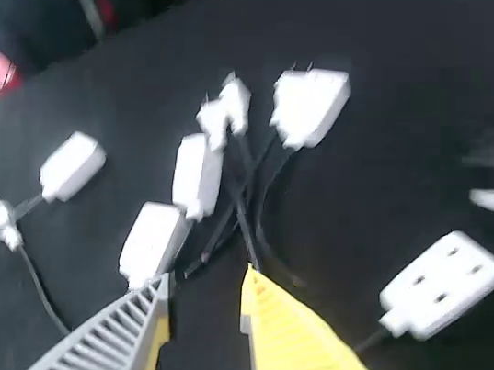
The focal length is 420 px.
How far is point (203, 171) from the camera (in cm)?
27.8
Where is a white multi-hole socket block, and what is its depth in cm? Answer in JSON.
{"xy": [440, 283], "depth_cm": 20.2}
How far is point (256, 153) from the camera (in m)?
0.30
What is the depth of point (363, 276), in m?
0.23
